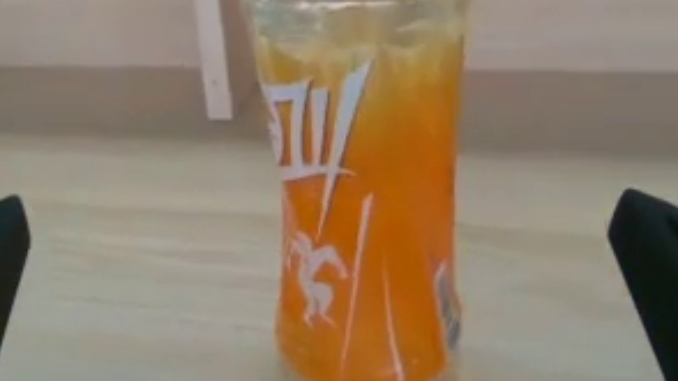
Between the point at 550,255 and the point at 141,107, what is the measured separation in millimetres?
324

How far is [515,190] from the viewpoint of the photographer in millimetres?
417

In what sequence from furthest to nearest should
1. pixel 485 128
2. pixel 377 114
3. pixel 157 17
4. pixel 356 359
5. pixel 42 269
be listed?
pixel 157 17 → pixel 485 128 → pixel 42 269 → pixel 356 359 → pixel 377 114

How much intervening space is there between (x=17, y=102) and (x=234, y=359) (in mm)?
371

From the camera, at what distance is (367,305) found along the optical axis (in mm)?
247

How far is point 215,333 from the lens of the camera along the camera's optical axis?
1.071 ft

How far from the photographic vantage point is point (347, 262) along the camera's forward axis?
0.238 metres

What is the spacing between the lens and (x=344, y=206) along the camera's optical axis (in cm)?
22.8

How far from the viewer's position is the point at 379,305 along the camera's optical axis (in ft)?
0.812

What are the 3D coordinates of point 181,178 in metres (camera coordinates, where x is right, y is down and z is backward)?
(-0.095, -0.006, -0.452)

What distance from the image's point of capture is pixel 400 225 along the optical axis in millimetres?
235

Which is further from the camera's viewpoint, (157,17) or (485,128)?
(157,17)

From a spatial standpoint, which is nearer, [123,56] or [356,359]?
[356,359]

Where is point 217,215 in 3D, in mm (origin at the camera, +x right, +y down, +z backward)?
(-67, 14, -413)

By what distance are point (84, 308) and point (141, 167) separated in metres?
0.144

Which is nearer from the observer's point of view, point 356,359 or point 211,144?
point 356,359

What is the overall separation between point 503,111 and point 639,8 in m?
0.118

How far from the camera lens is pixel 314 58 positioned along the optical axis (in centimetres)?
20.5

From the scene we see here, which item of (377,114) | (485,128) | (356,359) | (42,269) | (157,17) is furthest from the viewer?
(157,17)

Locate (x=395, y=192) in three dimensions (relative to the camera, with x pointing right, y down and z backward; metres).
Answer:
(0.016, 0.001, -0.229)

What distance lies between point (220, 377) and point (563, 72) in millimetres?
357

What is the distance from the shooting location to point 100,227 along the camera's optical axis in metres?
0.408

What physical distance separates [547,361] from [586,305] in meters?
0.040
